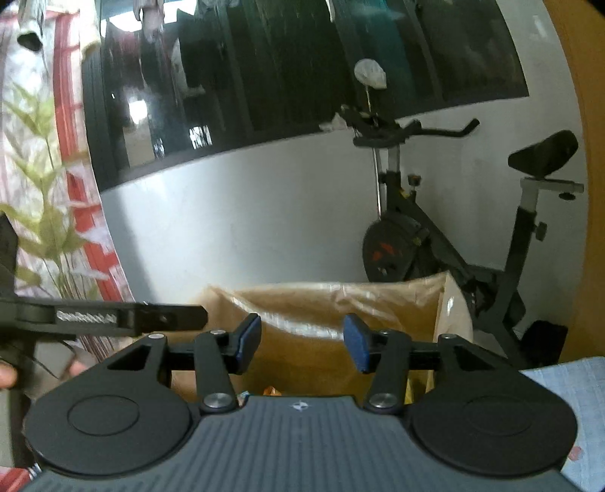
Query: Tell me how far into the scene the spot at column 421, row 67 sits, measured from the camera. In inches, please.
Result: The depth of the spot at column 421, row 67 is 43.2 in.
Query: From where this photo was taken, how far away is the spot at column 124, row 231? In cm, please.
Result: From where the picture was taken, the spot at column 124, row 231 is about 100.9 cm away.
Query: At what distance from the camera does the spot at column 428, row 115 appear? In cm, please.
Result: Along the camera's viewing axis, the spot at column 428, row 115 is 105.6 cm out.
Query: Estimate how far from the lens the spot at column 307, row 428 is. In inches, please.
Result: The spot at column 307, row 428 is at a depth of 1.9 in.
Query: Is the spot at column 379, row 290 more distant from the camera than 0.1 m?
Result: yes
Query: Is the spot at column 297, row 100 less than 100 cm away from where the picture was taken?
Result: no
